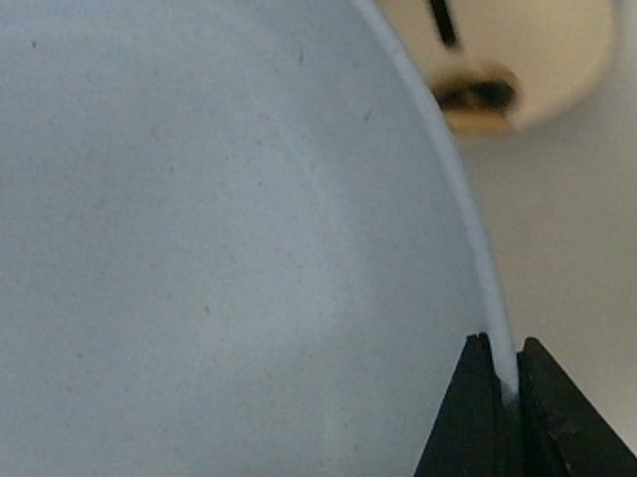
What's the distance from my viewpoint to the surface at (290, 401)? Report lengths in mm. 123 millimetres
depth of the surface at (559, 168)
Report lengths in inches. 11.3 inches
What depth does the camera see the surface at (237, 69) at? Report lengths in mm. 131 millimetres
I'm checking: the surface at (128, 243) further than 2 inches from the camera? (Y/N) Y
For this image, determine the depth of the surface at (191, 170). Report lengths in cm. 13.6 centimetres
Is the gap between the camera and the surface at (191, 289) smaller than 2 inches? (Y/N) N
